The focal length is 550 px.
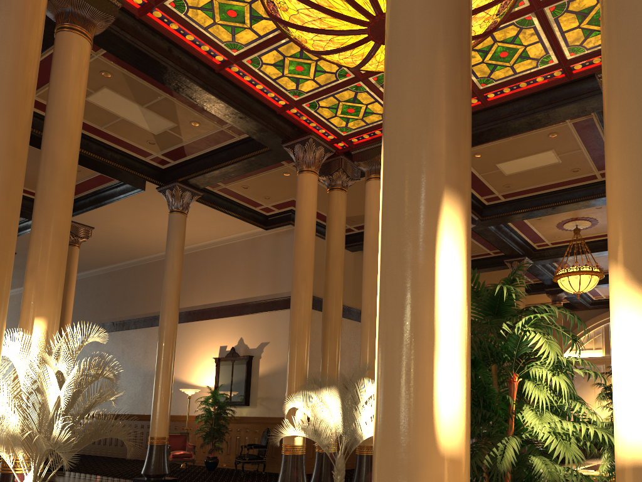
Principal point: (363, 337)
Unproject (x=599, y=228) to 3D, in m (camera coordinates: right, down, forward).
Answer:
(5.94, -2.77, 13.82)

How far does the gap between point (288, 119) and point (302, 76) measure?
112 cm

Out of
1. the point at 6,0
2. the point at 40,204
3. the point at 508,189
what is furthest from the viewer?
the point at 508,189

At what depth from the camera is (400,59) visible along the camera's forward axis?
6.80 feet

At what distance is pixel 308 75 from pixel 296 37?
110 cm

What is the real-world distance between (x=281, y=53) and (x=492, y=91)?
313cm

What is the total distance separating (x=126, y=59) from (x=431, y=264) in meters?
7.04

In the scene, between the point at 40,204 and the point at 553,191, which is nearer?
the point at 40,204

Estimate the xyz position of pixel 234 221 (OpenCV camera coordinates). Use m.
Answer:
(-3.39, -3.02, 14.14)

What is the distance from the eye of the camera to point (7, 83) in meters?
4.44

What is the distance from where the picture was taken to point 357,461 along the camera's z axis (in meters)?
8.60

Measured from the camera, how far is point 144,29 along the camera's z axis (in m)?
6.86

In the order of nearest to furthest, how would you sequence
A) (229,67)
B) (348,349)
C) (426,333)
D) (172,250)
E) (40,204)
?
(426,333) → (40,204) → (229,67) → (172,250) → (348,349)

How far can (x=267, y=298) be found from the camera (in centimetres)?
1416

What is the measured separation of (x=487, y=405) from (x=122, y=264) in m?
18.2

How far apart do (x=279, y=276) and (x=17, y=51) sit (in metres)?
9.57

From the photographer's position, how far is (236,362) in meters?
14.4

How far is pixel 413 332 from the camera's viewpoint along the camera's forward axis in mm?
1881

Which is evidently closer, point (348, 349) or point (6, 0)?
point (6, 0)

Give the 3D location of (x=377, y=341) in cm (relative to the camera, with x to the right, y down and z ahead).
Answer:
(5, 1, 201)

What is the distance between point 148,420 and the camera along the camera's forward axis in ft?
53.3

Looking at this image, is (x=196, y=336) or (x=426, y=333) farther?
(x=196, y=336)

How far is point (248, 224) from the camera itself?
14.4m
